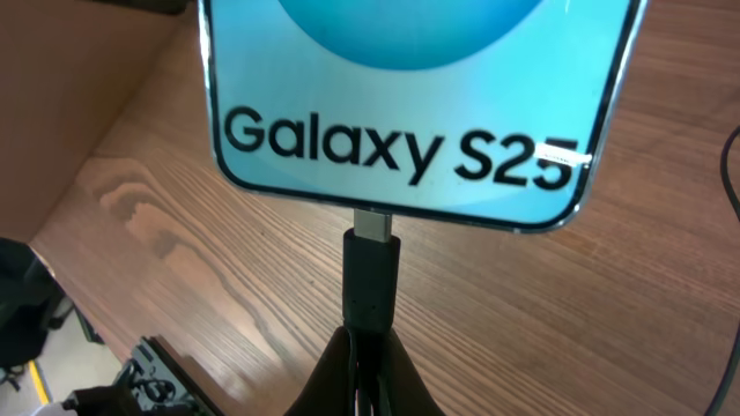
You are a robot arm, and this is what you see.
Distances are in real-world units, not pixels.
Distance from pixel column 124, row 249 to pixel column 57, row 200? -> 24 cm
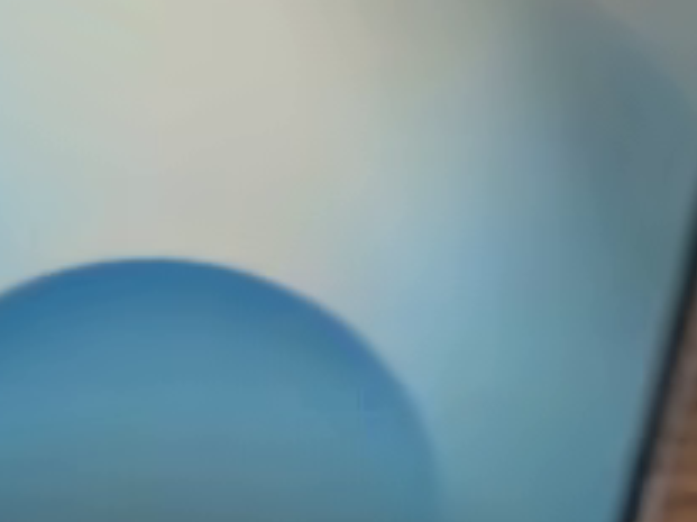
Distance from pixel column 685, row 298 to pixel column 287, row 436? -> 3 cm
